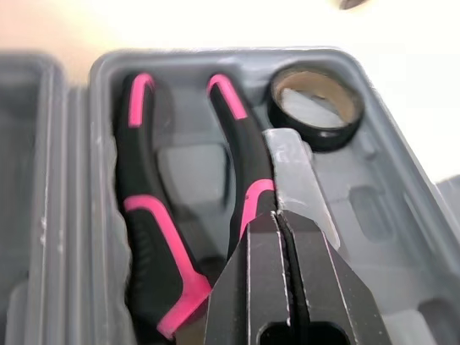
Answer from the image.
> would the black tape roll be more than 30 mm across
Yes
> From where this photo was taken, how far away is the black tape roll? No need to be exact.
147 mm
